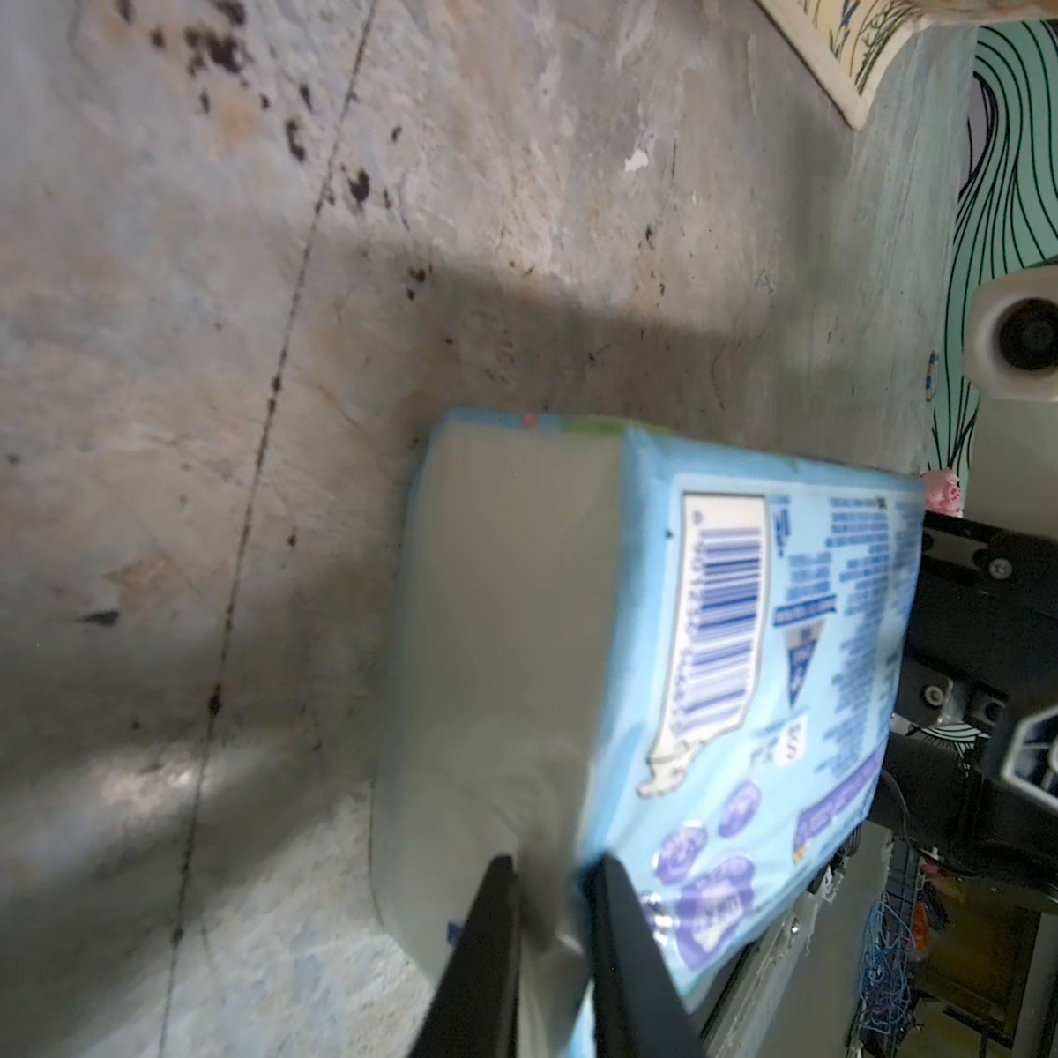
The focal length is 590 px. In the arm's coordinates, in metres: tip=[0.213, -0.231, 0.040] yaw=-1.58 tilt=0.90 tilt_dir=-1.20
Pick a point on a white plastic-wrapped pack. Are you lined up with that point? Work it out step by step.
White plastic-wrapped pack: pixel (655, 597)
Going straight down, the gripper lands at: (413, 790)
Gap right in the image ≈ 0.008 m
Gap up in the image ≈ 0.044 m
Image right, in the arm's axes = (cos(yaw), sin(yaw)) = (cos(-1.58), sin(-1.58)) = (-0.009, -1.000)
Image up, in the arm's axes = (-sin(yaw), cos(yaw)) = (1.000, -0.009)
Move = gap right * image right + gap up * image up = 0.008 * (-0.009, -1.000) + 0.044 * (1.000, -0.009) = (0.044, -0.008) m
Target = tip + move = (0.213, -0.231) + (0.044, -0.008) = (0.257, -0.239) m
Length of the move = sqrt(0.044^2 + (-0.008)^2) = 0.045 m
Lined up (within 0.02 m)? 0.045 >= 0.02, so no
